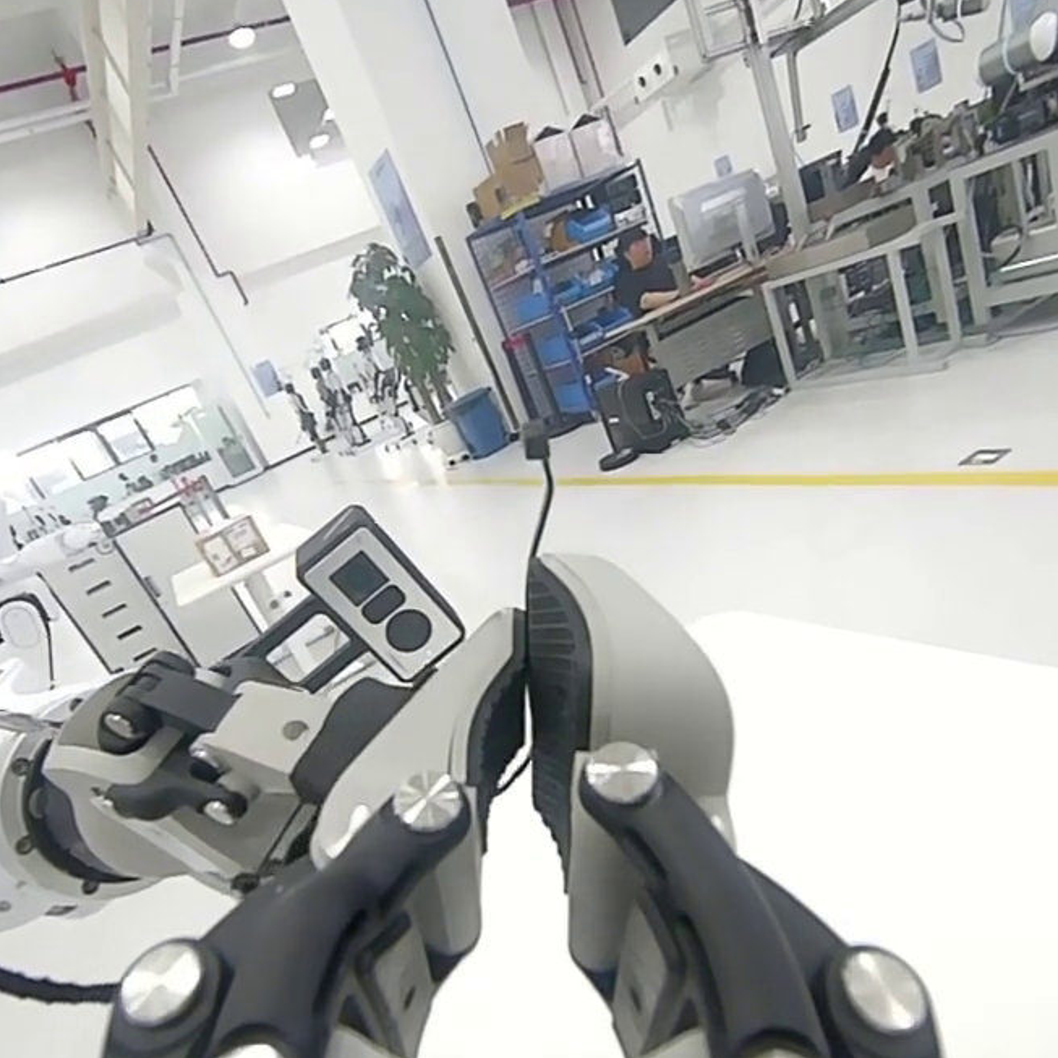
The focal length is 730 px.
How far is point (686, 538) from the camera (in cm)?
288.2
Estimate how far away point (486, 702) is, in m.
0.11
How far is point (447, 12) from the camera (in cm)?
399.8
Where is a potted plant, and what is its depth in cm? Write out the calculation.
Pixel: (389, 294)
Opposite edges: (363, 251), (451, 400)
Size in the image = √((451 - 363)² + (400 - 251)²) = 173 px
Physical size ≈ 123.0 cm
Depth = focal length × physical size / size in the image = 730 × 123.0 / 173 = 519.0 cm
